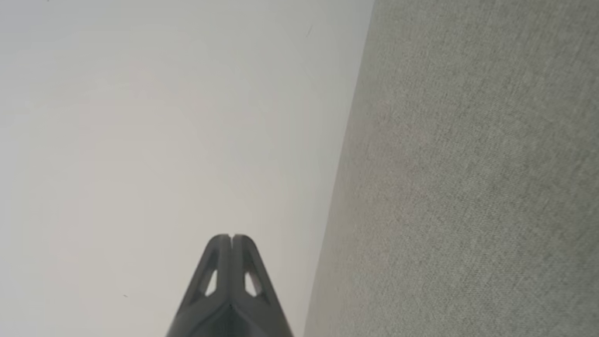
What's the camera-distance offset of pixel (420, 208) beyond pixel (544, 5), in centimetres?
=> About 8.7cm
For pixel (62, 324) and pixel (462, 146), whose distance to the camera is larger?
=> Pixel (62, 324)
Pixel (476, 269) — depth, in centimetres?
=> About 20.5cm
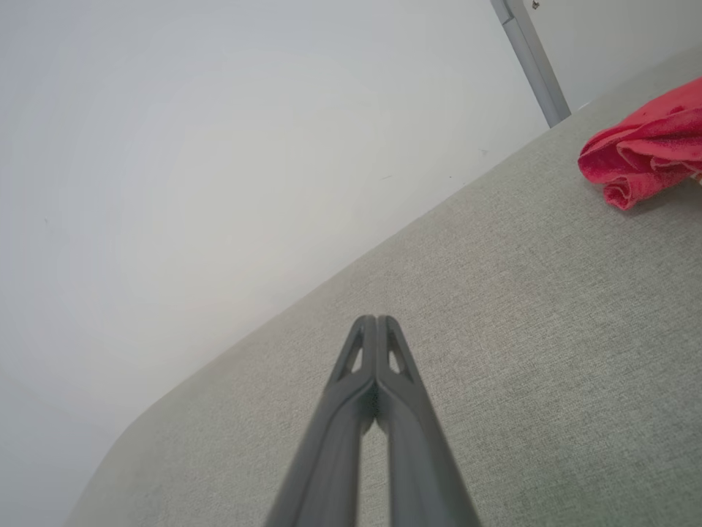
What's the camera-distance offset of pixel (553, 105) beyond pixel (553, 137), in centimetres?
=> About 19.6cm
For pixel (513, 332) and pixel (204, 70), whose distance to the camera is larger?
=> Pixel (204, 70)
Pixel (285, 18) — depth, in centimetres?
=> About 48.0cm
